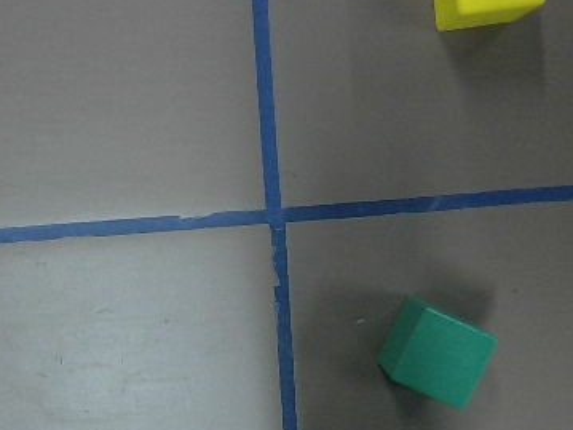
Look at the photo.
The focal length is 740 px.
Width-wise, the green block at x=434, y=352 comes in at 5.9 cm.
The estimated depth of the green block at x=434, y=352 from the camera is 44.5 cm.
